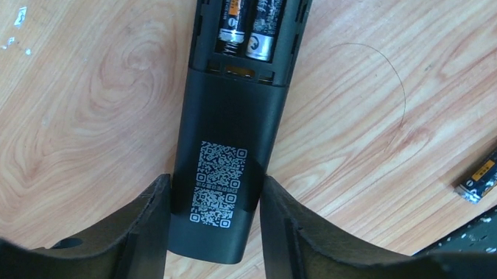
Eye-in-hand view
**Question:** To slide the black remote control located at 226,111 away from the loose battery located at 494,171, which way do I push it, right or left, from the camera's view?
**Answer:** left

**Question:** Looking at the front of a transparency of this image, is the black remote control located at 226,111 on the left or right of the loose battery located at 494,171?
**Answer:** left

